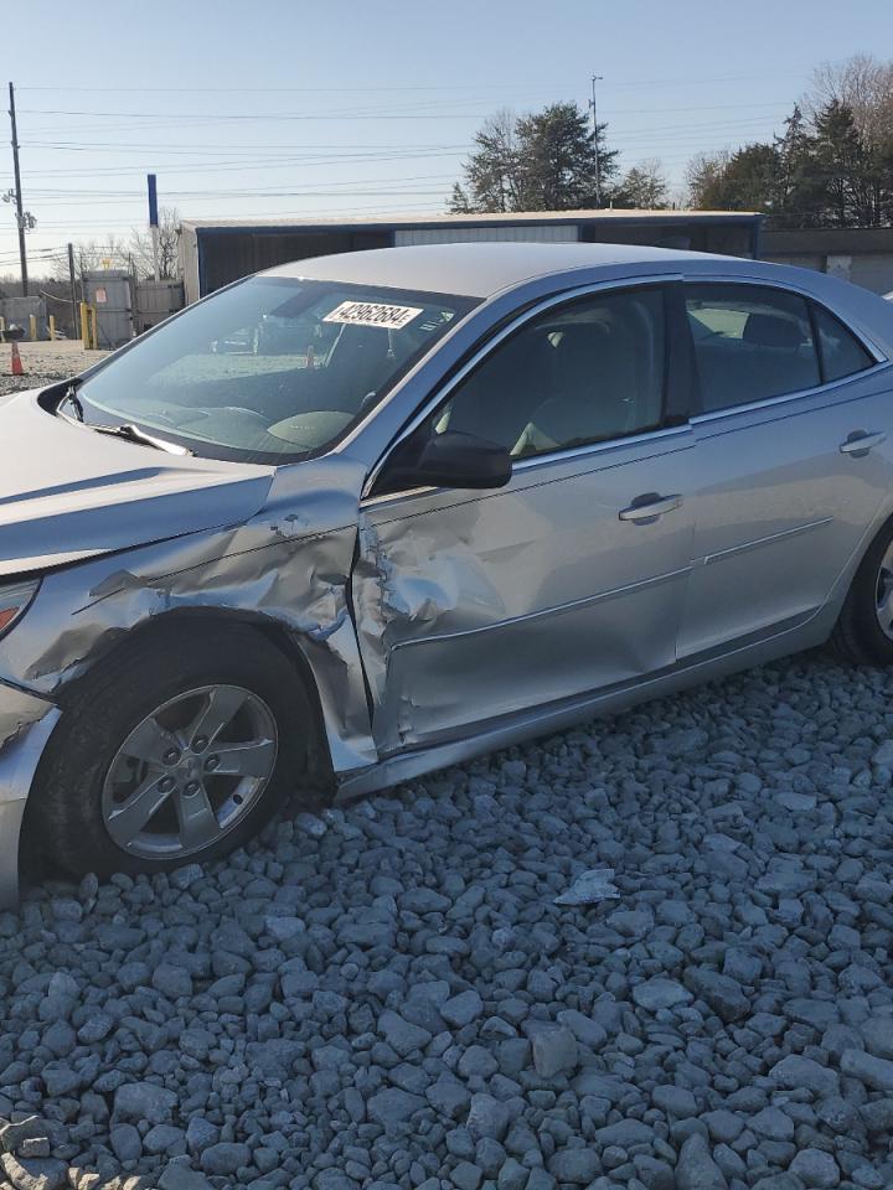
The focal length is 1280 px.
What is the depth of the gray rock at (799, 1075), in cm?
268.8
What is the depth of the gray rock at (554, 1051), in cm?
276.0
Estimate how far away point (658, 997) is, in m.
2.992
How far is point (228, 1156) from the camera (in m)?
2.504
